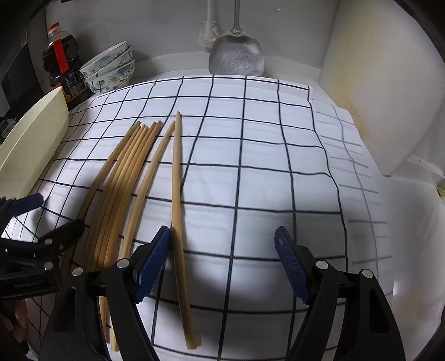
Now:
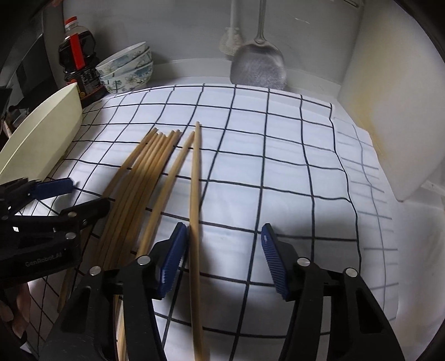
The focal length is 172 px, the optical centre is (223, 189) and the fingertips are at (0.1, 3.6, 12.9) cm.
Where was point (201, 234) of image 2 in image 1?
[184, 213]
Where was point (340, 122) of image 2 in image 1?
[318, 102]
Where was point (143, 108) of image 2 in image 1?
[127, 105]
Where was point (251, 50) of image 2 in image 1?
[228, 41]
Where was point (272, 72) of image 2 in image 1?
[249, 60]
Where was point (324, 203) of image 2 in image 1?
[304, 179]
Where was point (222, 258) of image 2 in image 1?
[205, 235]
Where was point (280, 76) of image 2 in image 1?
[257, 64]
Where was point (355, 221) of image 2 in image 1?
[337, 194]
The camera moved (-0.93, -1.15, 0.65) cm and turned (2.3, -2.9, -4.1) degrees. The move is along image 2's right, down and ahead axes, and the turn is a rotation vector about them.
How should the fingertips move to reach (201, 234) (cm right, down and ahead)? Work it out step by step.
Match in image 1: (184, 213)
Lens distortion: small
Without the rotation = (184, 213) rotated by (-2.3, 2.9, 4.1) degrees = (191, 217)
Shift in y = 217 − 234 = -17 px
Pixels from centre = 217 − 189 = 28 px
Depth = (focal length × move down − pixels from centre × move ahead) / shift = (172 × (-1.15) − 28 × 0.65) / (-17) = (-197.8 − 18.2) / (-17) = -216 / (-17) = 12.7 cm
Right of the camera = (x − centre x) × depth / focal length = (201 − 223) × 12.7 / 172 = -1.6 cm
Down from the camera = (y − centre y) × depth / focal length = (234 − 189) × 12.7 / 172 = 3.3 cm
Offset = (right, down, depth) − fingertips = (-1.6, 3.3, 12.7) − (0.1, 3.6, 12.9) = (-1.7, -0.3, -0.2) cm
Between the fingers? yes
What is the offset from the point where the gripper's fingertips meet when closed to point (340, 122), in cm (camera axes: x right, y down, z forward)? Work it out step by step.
Match in image 1: (318, 102)
Lens distortion: too large to triangulate
Estimated depth ≈ 19.3 cm
Right of the camera ≈ 17.0 cm
Down from the camera ≈ -9.8 cm
Offset = (right, down, depth) − fingertips = (17.0, -9.8, 19.3) − (0.1, 3.6, 12.9) = (16.9, -13.4, 6.4) cm
Between the fingers? no
